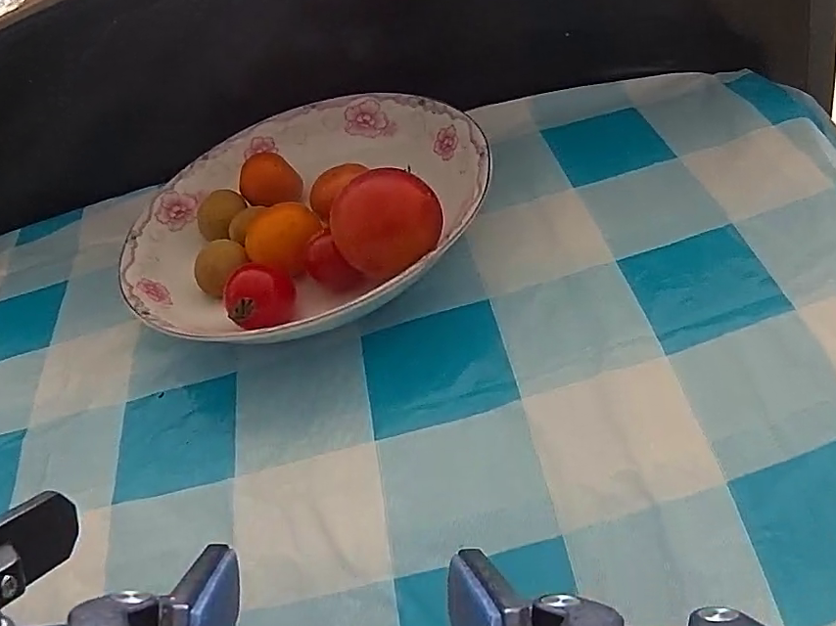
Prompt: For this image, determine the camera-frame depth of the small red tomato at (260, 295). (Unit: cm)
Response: ~29.7 centimeters

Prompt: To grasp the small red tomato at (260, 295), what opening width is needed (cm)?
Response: ~3.0 centimeters

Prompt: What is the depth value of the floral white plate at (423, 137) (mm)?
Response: ~358 millimeters

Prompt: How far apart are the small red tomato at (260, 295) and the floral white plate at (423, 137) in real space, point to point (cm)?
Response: ~13.3 centimeters

